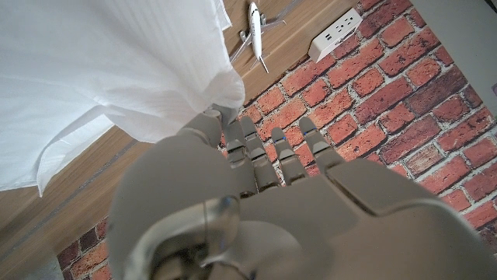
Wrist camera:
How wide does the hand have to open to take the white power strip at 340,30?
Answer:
roughly 5.8 cm
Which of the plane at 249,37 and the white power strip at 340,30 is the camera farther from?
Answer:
the white power strip
